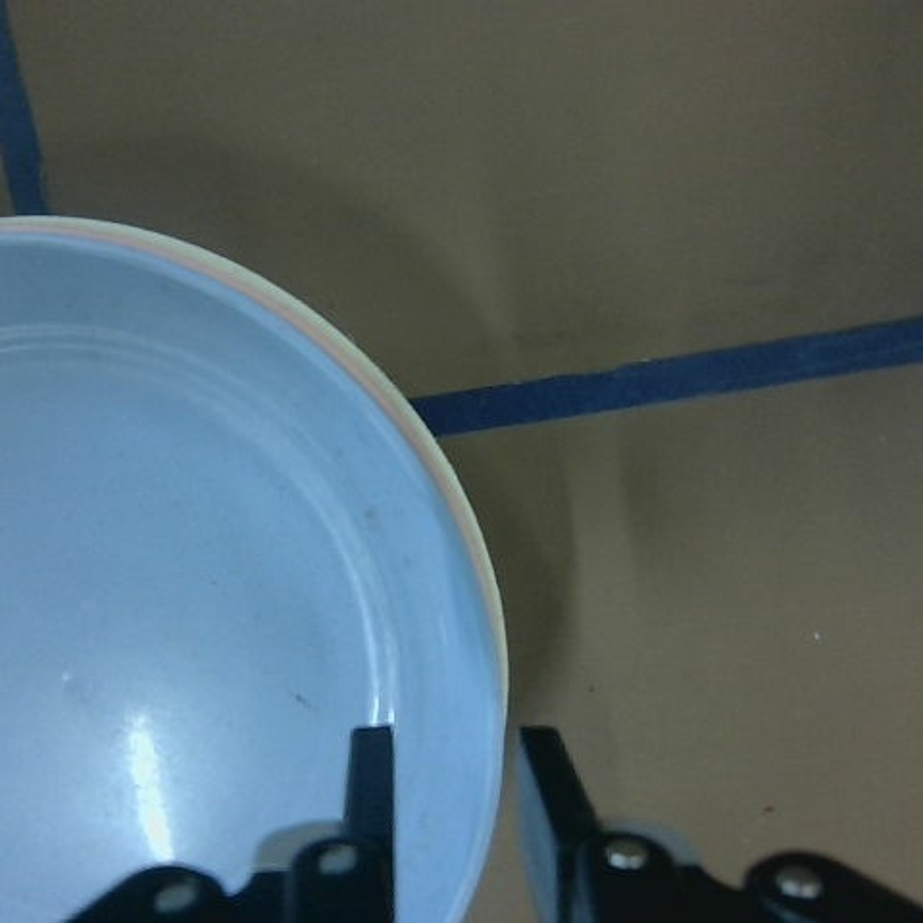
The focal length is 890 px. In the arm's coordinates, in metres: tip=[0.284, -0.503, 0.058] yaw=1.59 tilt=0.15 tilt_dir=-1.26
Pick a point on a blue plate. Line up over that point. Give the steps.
Blue plate: at (95, 616)
Going straight down, the gripper lands at: (465, 723)
Gap right in the image ≈ -0.090 m
Gap up in the image ≈ 0.016 m
Image right, in the arm's axes = (cos(yaw), sin(yaw)) = (cos(1.59), sin(1.59)) = (-0.019, 1.000)
Image up, in the arm's axes = (-sin(yaw), cos(yaw)) = (-1.000, -0.019)
Move = gap right × image right + gap up × image up = -0.090 × (-0.019, 1.000) + 0.016 × (-1.000, -0.019) = (-0.014, -0.090) m
Target = tip + move = (0.284, -0.503) + (-0.014, -0.090) = (0.270, -0.593) m
Length of the move = √((-0.014)² + (-0.090)²) = 0.091 m
Already lined up (within 0.02 m)? 0.091 ≥ 0.02, so no
